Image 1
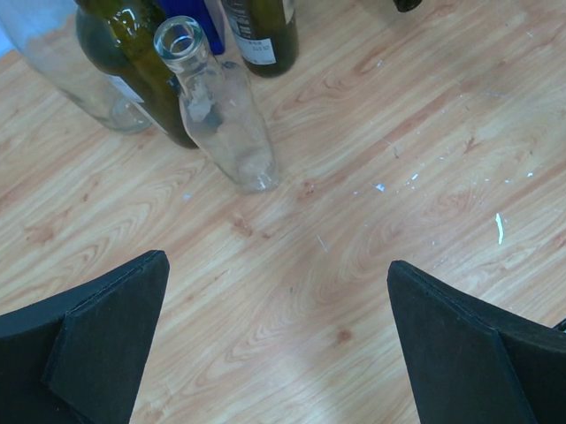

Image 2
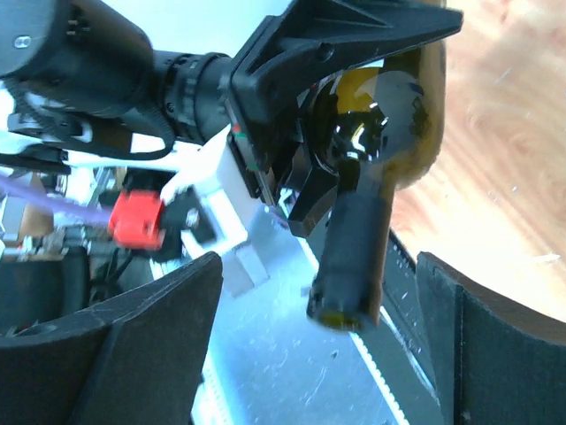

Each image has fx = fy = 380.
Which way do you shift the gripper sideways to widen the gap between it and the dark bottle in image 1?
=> Right
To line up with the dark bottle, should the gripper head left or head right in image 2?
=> Right
